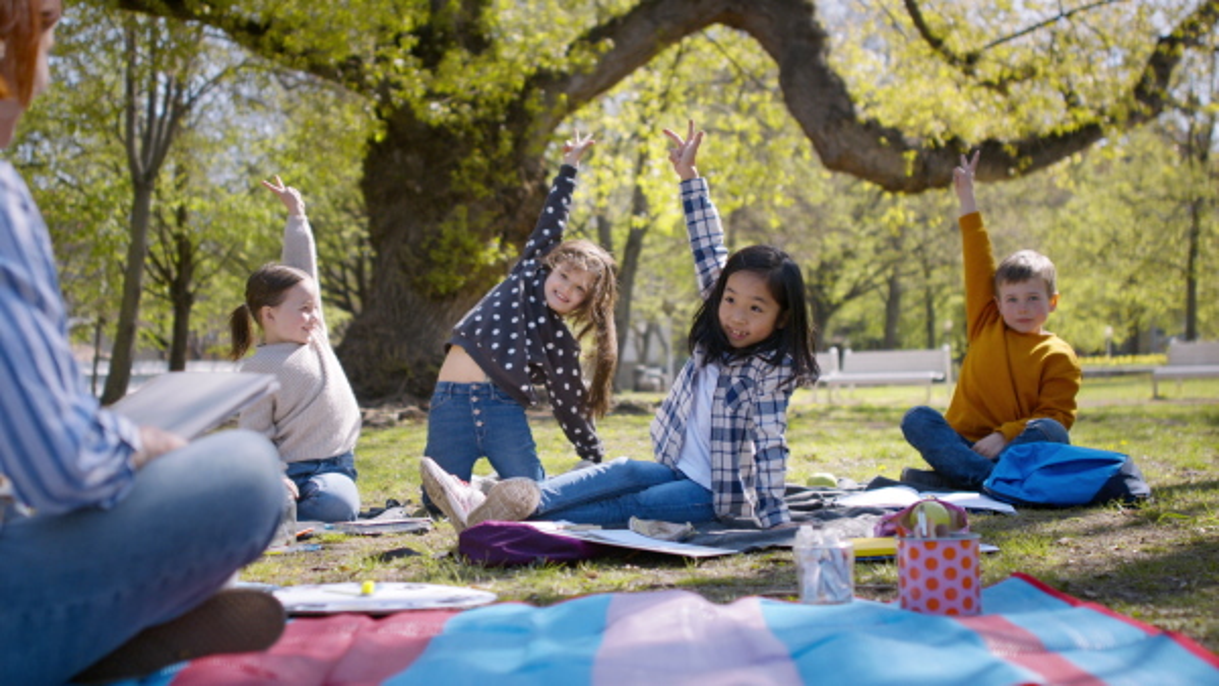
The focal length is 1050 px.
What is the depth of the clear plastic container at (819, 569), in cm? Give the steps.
Edge pixels: (821, 527), (821, 604)
Actual size ≈ 21.0 cm
Apparent size = 604 - 527 = 77 px
Depth = focal length × actual size / apparent size = 1050 × 21.0 / 77 = 286.4 cm
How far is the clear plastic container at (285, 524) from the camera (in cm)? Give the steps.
Edge pixels: (291, 494), (272, 548)
Actual size ≈ 24.5 cm
Apparent size = √((291 - 272)² + (548 - 494)²) = 57 px
Depth = focal length × actual size / apparent size = 1050 × 24.5 / 57 = 451.3 cm
